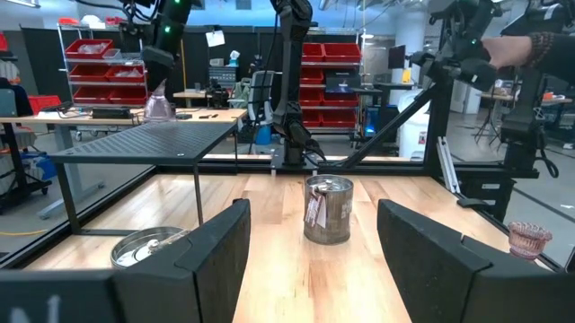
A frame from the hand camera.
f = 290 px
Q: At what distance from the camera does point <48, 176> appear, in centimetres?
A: 294.5
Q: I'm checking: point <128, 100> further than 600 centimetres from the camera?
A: Nope.
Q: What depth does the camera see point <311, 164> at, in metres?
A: 0.780
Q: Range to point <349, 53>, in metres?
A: 4.527
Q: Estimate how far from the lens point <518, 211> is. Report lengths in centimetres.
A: 242.4
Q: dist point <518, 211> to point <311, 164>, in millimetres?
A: 2522
